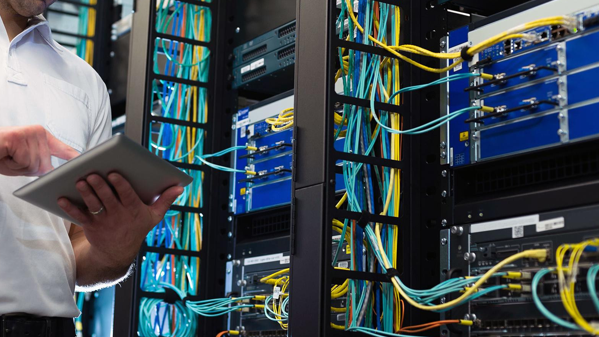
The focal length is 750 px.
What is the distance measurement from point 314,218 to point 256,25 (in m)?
1.04

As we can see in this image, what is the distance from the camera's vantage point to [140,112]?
2258mm

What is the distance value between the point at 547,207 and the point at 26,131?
2.95 feet

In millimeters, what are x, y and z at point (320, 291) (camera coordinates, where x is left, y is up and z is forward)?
(-40, -234, 1426)

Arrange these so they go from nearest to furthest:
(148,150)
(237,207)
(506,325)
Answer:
(148,150)
(506,325)
(237,207)

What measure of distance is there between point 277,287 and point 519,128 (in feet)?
2.49

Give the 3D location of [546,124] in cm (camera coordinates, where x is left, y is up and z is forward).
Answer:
(-45, 8, 136)

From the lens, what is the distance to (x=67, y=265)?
1.48 m

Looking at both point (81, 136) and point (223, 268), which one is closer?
point (81, 136)

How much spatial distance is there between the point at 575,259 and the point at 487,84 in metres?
0.41

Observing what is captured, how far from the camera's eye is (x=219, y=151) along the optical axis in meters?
2.37

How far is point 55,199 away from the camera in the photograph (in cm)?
120

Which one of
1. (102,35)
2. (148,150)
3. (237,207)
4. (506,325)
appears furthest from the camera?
(102,35)

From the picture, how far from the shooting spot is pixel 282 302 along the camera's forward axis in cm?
185

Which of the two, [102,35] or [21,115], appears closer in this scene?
[21,115]

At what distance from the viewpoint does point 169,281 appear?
228 cm

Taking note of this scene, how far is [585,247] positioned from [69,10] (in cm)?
300

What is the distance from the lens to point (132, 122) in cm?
230

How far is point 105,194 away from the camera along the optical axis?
3.87 feet

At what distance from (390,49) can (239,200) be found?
884mm

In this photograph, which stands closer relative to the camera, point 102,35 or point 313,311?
point 313,311

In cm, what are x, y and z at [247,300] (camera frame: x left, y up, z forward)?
(15, -38, 215)

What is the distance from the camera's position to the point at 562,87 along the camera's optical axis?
1.34m
